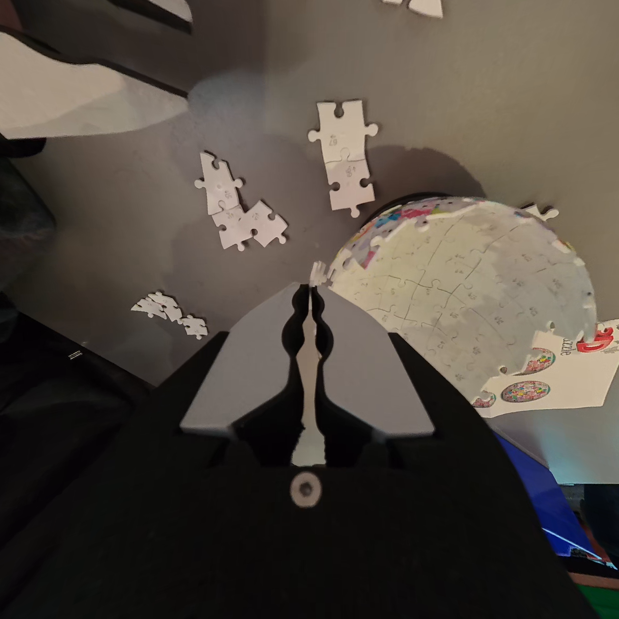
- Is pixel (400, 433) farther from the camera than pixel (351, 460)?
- Nope.
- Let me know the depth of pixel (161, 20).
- It's 3 inches away.
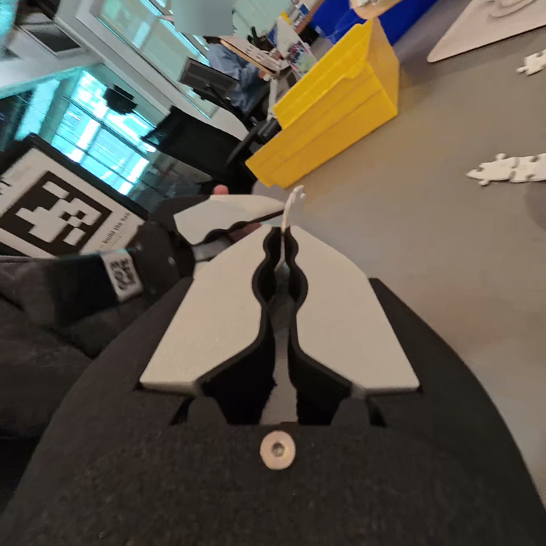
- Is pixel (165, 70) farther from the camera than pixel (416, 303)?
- Yep.
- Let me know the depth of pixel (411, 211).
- It's 12 inches away.
